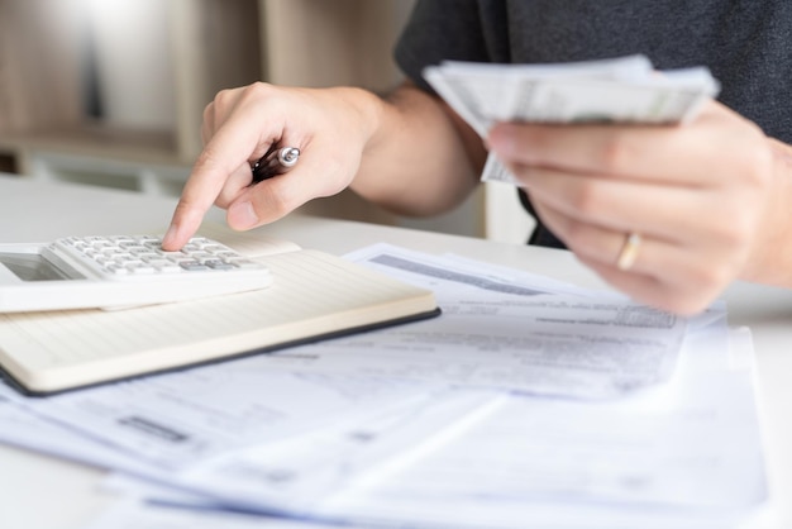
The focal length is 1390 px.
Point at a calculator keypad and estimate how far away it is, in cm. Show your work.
Location: (152, 256)
Edges: (53, 248), (261, 266)
Size in pixels = √((261 - 53)² + (266 - 248)²) = 209 px
True size ≈ 11.1 cm
Distance = focal length · true size / size in pixels = 1390 · 11.1 / 209 = 73.8 cm
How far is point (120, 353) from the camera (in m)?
0.65
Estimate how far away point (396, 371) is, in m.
0.65
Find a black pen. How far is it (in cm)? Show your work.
Location: (275, 162)
Edges: (253, 175), (299, 149)
Size in pixels = √((299 - 253)² + (175 - 149)²) = 53 px
True size ≈ 3.1 cm
Distance = focal length · true size / size in pixels = 1390 · 3.1 / 53 = 81.3 cm
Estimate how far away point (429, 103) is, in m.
1.11
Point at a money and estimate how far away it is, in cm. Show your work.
Location: (568, 94)
Edges: (442, 96), (717, 91)
Size in pixels = √((717 - 442)² + (96 - 91)²) = 275 px
True size ≈ 11.3 cm
Distance = focal length · true size / size in pixels = 1390 · 11.3 / 275 = 57.1 cm
